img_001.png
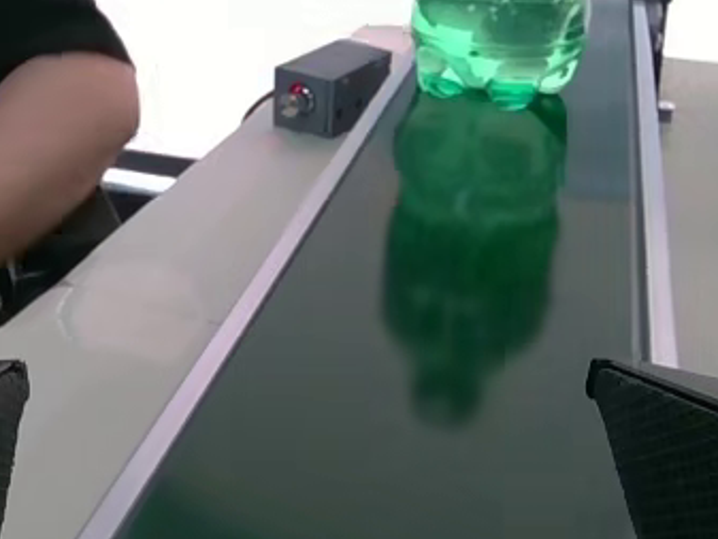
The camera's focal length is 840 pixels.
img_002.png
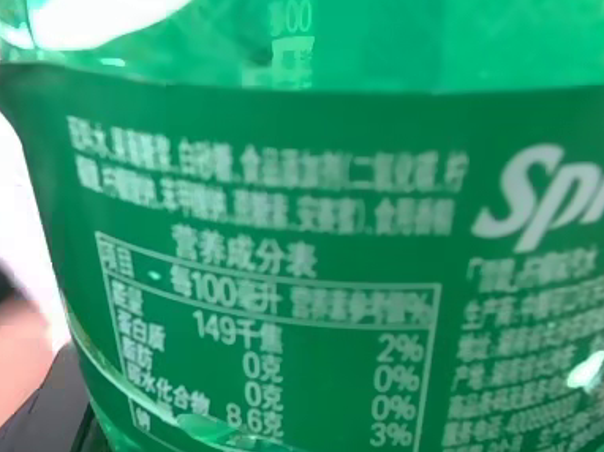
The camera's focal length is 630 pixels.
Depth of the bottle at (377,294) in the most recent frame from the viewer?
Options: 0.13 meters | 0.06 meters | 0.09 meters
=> 0.06 meters
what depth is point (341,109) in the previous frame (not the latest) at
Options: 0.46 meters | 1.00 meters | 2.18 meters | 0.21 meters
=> 0.46 meters
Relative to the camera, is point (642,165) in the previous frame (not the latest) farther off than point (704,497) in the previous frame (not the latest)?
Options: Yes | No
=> Yes
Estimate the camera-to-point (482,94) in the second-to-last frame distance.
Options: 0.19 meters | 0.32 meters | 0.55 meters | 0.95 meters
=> 0.32 meters
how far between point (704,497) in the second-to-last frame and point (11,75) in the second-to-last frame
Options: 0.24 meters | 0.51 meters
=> 0.51 meters
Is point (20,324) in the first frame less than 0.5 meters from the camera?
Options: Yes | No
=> Yes
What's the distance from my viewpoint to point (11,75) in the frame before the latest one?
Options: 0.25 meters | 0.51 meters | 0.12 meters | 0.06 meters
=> 0.51 meters
